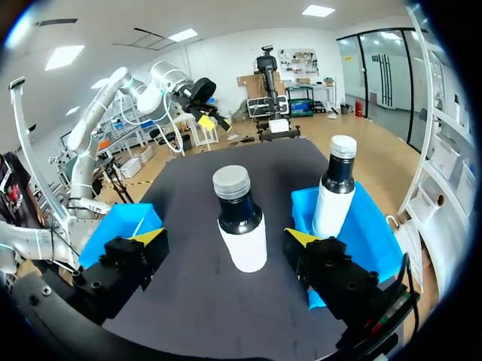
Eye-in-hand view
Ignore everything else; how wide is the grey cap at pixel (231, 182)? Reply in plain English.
The span of the grey cap at pixel (231, 182) from edge to edge is 3.8 cm.
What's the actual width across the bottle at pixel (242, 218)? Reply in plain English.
In reality, the bottle at pixel (242, 218) is 5.7 cm wide.
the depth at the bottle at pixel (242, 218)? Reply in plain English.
The depth of the bottle at pixel (242, 218) is 18.4 cm.
